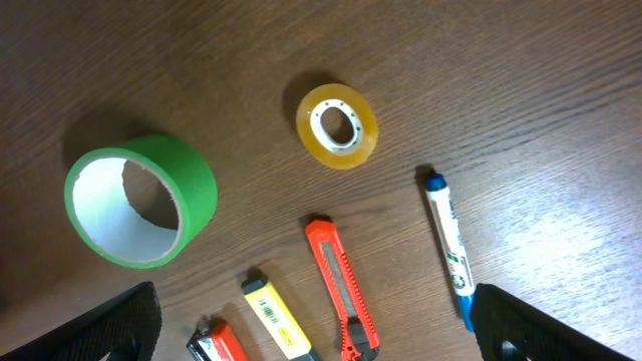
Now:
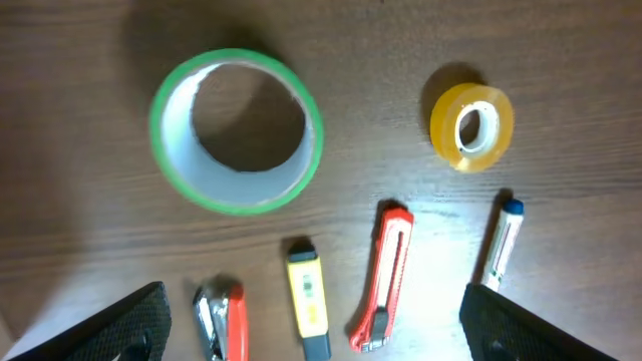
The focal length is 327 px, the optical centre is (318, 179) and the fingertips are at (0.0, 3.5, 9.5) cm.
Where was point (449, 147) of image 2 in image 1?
[323, 152]
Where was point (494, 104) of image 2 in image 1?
[337, 98]
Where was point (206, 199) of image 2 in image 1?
[130, 261]
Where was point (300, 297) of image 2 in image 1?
[267, 323]
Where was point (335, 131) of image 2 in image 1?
[231, 173]
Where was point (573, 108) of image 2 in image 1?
[447, 61]
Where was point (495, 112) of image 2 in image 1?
[344, 104]
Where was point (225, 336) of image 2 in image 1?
out of view
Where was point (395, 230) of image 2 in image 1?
[324, 241]
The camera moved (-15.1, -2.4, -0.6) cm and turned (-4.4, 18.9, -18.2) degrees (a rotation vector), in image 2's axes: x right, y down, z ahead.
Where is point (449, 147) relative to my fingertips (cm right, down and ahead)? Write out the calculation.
Same point in image 1: (323, 152)
Lens distortion: small
Corrected for the turn = (323, 152) rotated by (4.4, -18.9, 18.2) degrees = (226, 110)
Parallax in x = 226 - 449 = -223 px
Pixels from centre = 226 - 318 = -92 px
Depth = (focal length * move right - pixels from centre * move ahead) / parallax = (327 * (-15.1) - (-92) * (-0.6)) / (-223) = (-4937.7 - 55.2) / (-223) = -4992.9 / (-223) = 22.4 cm
Right of the camera = (x - centre x) * depth / focal length = (449 - 318) * 22.4 / 327 = 9.0 cm
Down from the camera = (y - centre y) * depth / focal length = (147 - 179) * 22.4 / 327 = -2.2 cm
Offset = (right, down, depth) - fingertips = (9.0, -2.2, 22.4) - (0.0, 3.5, 9.5) = (9.0, -5.7, 12.9) cm
Between the fingers? no
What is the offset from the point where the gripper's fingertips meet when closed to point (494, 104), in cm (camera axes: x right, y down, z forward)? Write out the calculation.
Same point in image 1: (337, 98)
Lens distortion: small
Corrected for the turn = (337, 98) rotated by (4.4, -18.9, 18.2) degrees = (258, 62)
Parallax in x = 258 - 494 = -236 px
Pixels from centre = 258 - 318 = -60 px
Depth = (focal length * move right - pixels from centre * move ahead) / parallax = (327 * (-15.1) - (-60) * (-0.6)) / (-236) = (-4937.7 - 36) / (-236) = -4973.7 / (-236) = 21.1 cm
Right of the camera ≈ 11.5 cm
Down from the camera ≈ -4.9 cm
Offset = (right, down, depth) - fingertips = (11.5, -4.9, 21.1) - (0.0, 3.5, 9.5) = (11.5, -8.4, 11.6) cm
Between the fingers? no
